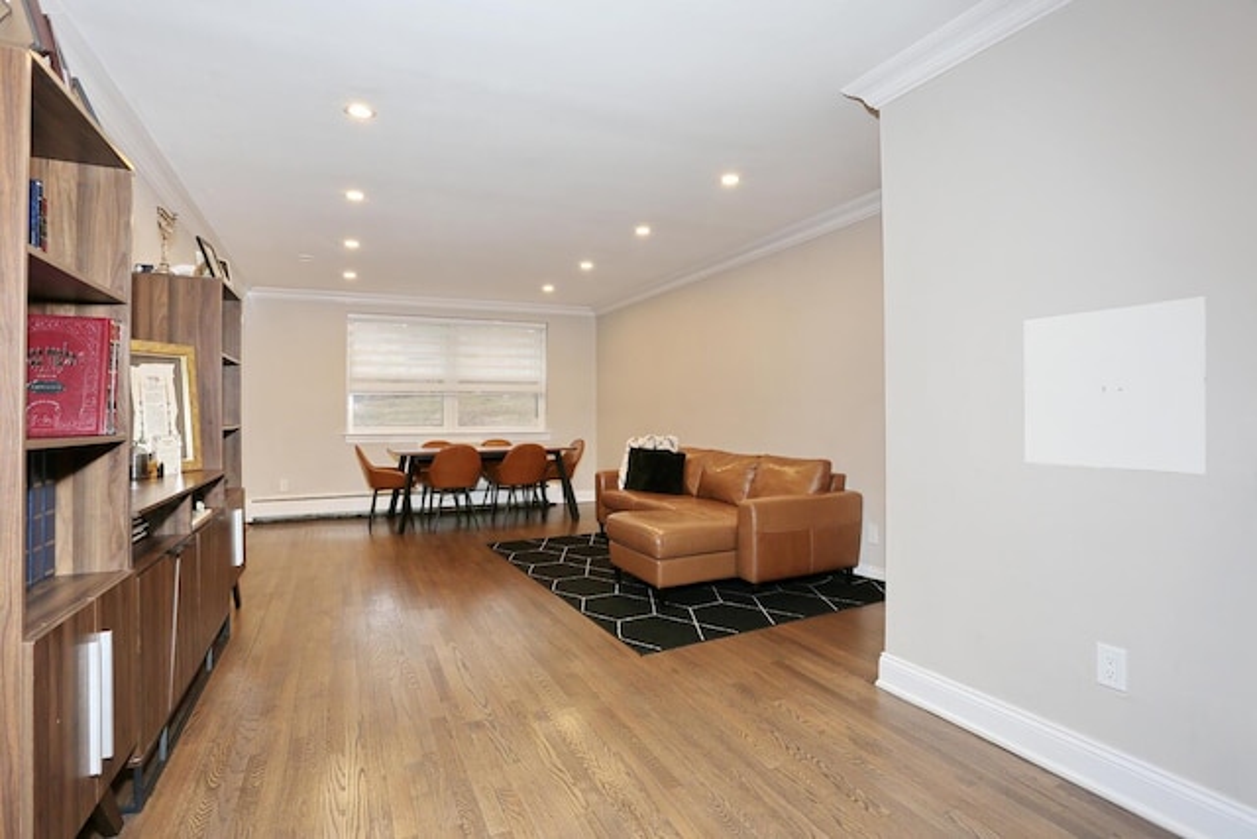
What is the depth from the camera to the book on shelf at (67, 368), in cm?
159.9
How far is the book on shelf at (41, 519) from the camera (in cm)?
160.4
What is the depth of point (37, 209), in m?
1.409
